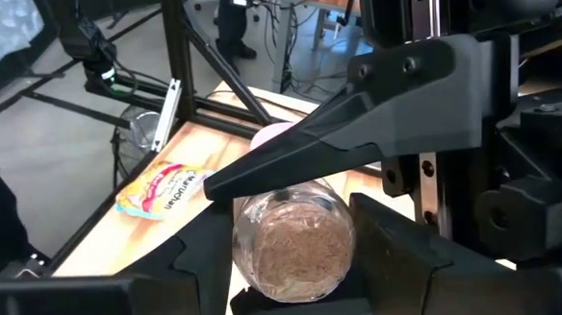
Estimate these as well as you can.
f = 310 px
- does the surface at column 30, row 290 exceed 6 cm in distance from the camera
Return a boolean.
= False
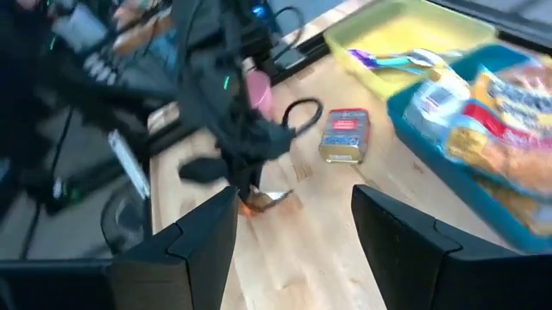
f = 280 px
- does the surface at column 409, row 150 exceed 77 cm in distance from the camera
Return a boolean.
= False
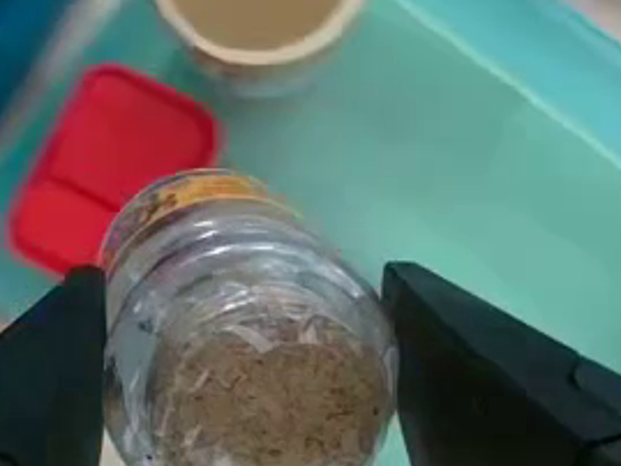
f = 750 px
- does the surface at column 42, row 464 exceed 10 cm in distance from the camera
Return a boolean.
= False
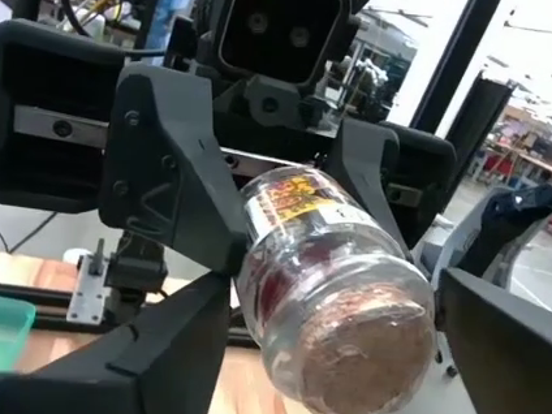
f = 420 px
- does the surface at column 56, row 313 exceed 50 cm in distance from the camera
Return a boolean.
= True
